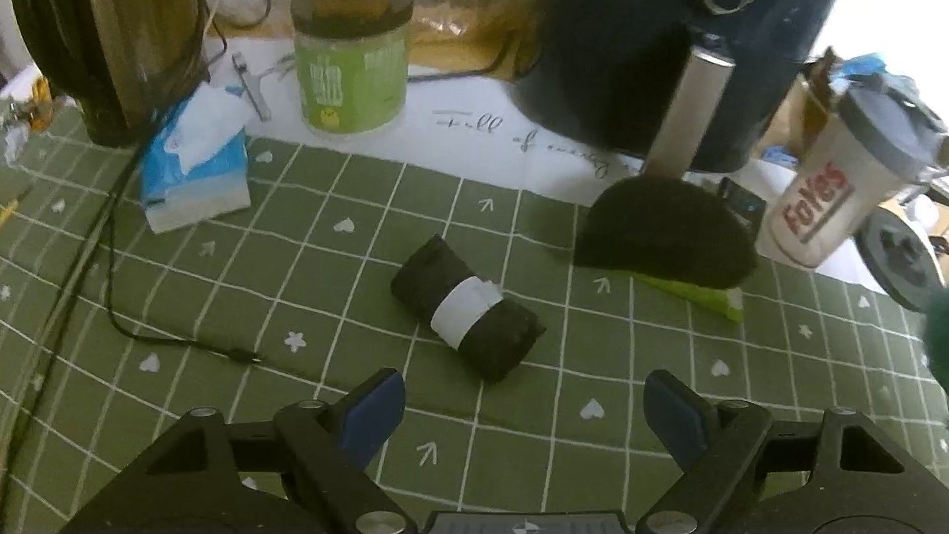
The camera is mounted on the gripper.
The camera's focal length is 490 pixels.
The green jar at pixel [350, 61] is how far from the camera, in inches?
Around 12.4 in.

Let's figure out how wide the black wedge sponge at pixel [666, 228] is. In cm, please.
Around 7.0 cm.

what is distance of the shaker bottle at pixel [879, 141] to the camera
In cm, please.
Around 27.1 cm.

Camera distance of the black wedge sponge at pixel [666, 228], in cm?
Around 31.3 cm.

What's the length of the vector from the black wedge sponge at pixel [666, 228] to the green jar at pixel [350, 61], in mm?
Around 249 mm.

